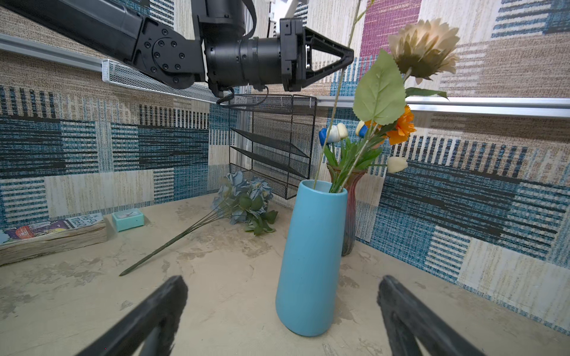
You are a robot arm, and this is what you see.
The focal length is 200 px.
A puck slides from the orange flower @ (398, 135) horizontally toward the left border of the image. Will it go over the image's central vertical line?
yes
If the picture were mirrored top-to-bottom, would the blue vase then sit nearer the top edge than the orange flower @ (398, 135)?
yes
